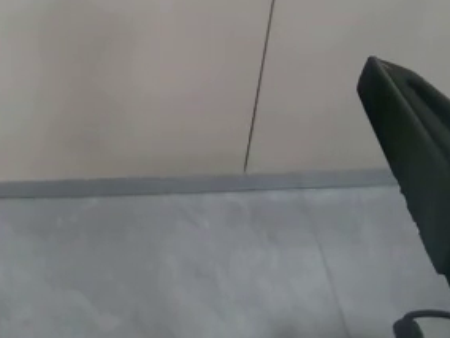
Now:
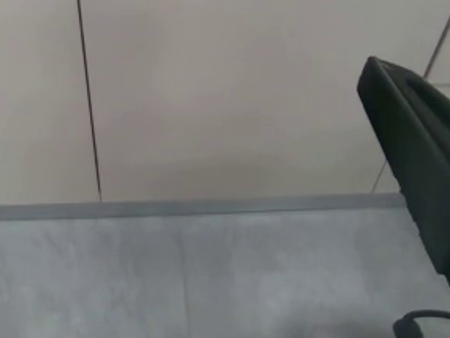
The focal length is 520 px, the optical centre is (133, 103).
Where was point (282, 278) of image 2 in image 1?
[406, 238]
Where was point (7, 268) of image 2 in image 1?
[143, 238]
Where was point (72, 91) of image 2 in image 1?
[247, 58]
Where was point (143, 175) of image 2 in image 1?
[289, 141]
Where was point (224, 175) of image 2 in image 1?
[361, 140]
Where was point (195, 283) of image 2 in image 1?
[325, 245]
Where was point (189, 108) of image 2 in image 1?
[348, 74]
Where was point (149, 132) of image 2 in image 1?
[306, 98]
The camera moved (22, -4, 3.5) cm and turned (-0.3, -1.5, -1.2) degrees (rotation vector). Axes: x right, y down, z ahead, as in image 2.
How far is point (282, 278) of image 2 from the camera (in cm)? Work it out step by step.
Match in image 1: (406, 238)
Lens distortion: small
Without the rotation = (406, 238) rotated by (0.3, 1.5, 1.2) degrees = (420, 243)
Disparity in x = 420 - 282 = 138 px
Pixels from centre = 420 - 133 = 287 px
Depth = (focal length * move right - pixels from centre * move ahead) / disparity = (520 * 22 - 287 * 3.5) / 138 = (11440 - 1004.5) / 138 = 10435.5 / 138 = 75.6 cm
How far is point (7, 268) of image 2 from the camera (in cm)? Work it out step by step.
Match in image 1: (143, 238)
Lens distortion: small
Without the rotation = (143, 238) rotated by (0.3, 1.5, 1.2) degrees = (154, 236)
Disparity in x = 154 - 7 = 147 px
Pixels from centre = 154 - 133 = 21 px
Depth = (focal length * move right - pixels from centre * move ahead) / disparity = (520 * 22 - 21 * 3.5) / 147 = (11440 - 73.5) / 147 = 11366.5 / 147 = 77.3 cm
